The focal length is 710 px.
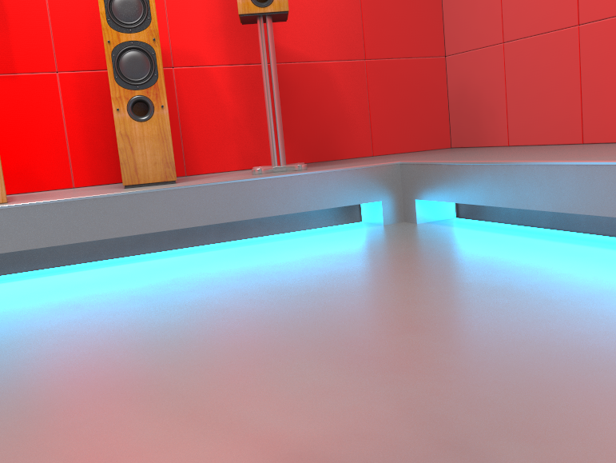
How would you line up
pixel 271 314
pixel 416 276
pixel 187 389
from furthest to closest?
1. pixel 416 276
2. pixel 271 314
3. pixel 187 389

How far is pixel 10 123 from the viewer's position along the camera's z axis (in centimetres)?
306

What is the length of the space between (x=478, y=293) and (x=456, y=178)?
101 centimetres

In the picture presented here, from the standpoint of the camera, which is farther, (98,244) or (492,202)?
(98,244)

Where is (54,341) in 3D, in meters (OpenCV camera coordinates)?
(-0.55, 0.24, 1.56)

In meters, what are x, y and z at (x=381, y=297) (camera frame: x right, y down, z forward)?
(0.17, 0.16, 1.67)

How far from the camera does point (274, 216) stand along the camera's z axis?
2930mm

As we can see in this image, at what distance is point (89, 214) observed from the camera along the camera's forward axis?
246cm

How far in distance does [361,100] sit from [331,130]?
23 centimetres

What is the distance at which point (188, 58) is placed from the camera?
10.9ft

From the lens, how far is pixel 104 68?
319cm

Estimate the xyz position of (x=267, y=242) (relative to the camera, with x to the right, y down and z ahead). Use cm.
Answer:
(-16, 4, 273)

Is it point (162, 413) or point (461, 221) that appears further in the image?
point (461, 221)

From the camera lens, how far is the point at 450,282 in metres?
1.75

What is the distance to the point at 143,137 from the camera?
2761 mm

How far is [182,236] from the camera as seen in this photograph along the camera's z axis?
2.79 meters

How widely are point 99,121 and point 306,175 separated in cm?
105

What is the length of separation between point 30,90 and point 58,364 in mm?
2019

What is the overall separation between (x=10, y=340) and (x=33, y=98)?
1755 mm

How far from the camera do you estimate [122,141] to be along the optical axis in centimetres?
275

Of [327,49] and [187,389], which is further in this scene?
[327,49]

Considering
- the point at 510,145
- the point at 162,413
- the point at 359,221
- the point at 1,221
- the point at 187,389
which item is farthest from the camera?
the point at 510,145

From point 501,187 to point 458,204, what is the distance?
23.2 inches
